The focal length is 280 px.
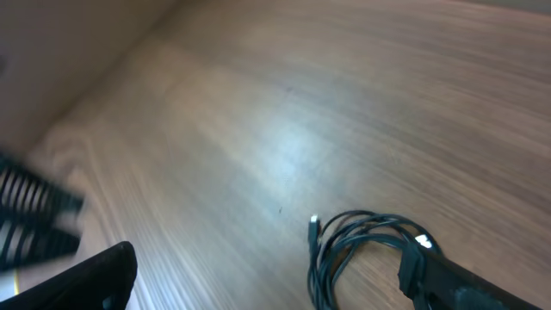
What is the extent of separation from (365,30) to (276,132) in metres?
0.213

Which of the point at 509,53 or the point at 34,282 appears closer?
the point at 509,53

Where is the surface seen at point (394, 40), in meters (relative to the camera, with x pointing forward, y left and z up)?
(0.403, -0.177, 0.165)

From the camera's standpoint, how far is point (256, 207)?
0.368 meters

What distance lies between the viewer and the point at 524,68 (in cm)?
31.5

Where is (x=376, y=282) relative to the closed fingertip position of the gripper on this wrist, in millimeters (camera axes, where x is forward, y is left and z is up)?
(183, -104, -93)

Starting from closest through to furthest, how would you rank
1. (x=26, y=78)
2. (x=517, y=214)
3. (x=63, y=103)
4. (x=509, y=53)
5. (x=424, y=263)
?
(x=424, y=263) < (x=517, y=214) < (x=509, y=53) < (x=26, y=78) < (x=63, y=103)

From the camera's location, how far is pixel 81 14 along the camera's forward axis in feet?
2.015

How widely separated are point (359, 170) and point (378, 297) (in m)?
0.138

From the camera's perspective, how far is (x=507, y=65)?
324mm

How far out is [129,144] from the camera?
0.533 meters

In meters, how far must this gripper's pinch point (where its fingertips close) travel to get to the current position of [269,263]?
0.251

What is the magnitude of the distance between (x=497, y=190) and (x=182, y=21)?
0.692 metres

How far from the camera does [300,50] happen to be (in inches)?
18.45

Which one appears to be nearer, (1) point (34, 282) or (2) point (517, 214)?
(2) point (517, 214)

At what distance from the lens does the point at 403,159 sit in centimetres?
32.2

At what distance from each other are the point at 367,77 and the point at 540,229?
25.2 cm

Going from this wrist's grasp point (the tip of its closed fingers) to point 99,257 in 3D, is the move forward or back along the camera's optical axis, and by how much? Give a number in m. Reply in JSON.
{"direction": "back", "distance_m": 0.017}

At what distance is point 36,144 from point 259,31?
2.003ft

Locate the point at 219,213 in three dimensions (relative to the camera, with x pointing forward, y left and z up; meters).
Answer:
(0.385, 0.073, -0.081)

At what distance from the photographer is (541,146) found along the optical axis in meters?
0.276

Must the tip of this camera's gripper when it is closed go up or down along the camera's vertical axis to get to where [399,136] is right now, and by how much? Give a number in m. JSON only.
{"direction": "up", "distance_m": 0.056}

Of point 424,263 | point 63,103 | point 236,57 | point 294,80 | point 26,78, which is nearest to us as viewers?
point 424,263

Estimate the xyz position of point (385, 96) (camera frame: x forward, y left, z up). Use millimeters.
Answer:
(368, -149, 76)

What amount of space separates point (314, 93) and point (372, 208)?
19.0 centimetres

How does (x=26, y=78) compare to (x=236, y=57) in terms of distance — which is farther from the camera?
(x=26, y=78)

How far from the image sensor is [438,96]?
13.36 inches
